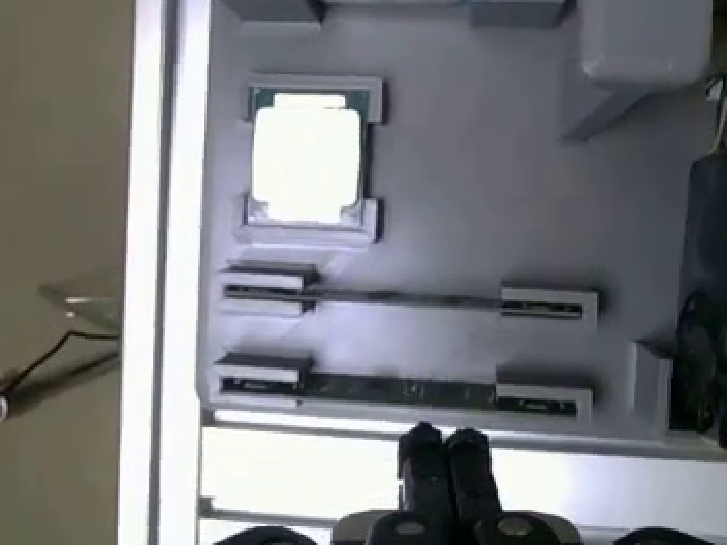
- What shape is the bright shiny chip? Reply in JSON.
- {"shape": "square"}
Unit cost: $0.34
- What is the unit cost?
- $0.34
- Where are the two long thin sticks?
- They are held in slotted holders on the grey tray, next to the gripper.
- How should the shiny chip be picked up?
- Hold it gently by its edges and avoid touching the contacts underneath.
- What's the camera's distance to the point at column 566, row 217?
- The camera is 31.4 centimetres from the point at column 566, row 217.
